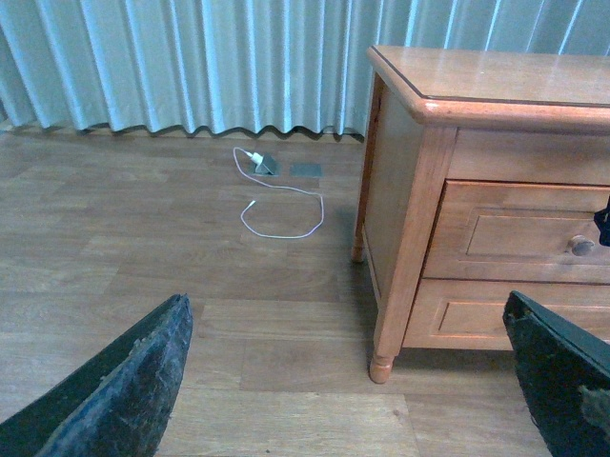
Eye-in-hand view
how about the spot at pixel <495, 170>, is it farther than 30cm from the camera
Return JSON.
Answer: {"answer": true}
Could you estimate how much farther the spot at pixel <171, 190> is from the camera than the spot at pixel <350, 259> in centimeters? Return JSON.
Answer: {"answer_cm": 27}
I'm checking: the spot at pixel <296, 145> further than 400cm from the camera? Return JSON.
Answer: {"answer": false}
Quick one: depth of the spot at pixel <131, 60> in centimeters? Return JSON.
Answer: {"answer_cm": 154}
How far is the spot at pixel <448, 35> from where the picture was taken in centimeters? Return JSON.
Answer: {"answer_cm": 150}
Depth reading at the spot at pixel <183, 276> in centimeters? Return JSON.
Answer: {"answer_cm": 93}
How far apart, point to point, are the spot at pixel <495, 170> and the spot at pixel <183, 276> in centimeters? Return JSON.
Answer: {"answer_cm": 73}
